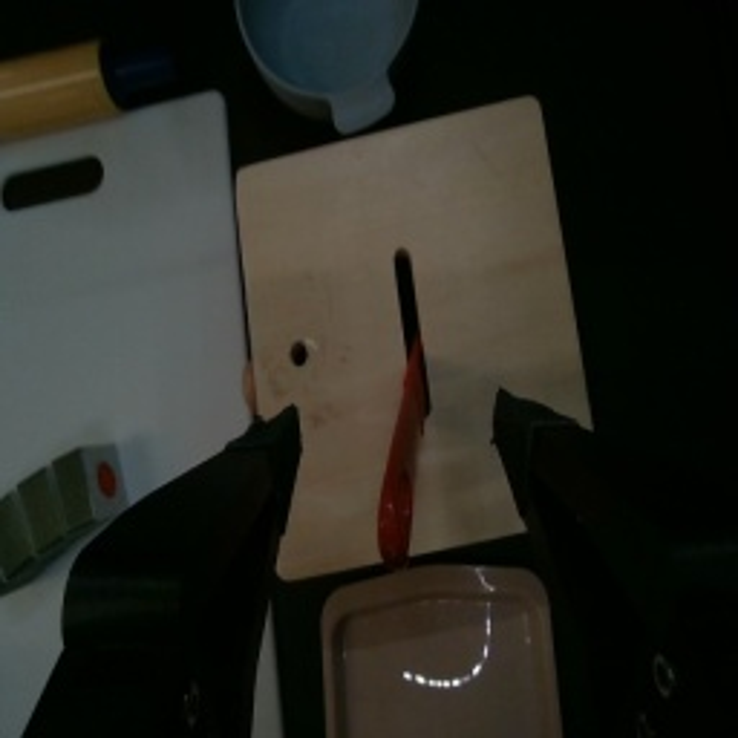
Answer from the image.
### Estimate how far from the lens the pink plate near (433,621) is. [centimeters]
About 30.2 centimeters.

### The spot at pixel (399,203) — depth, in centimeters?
22.1 centimeters from the camera.

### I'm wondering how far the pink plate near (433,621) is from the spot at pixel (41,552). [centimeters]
Approximately 25.6 centimeters.

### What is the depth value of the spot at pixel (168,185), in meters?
It's about 0.324 meters away.

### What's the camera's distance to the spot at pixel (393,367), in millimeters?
Depth: 215 millimeters.

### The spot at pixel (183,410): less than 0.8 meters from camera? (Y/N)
Y

